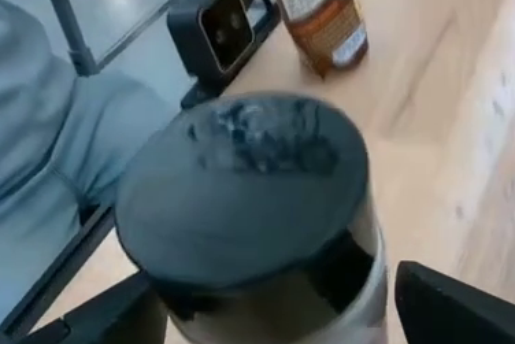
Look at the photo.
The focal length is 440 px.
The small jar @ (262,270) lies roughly 5 cm from the fingertips.
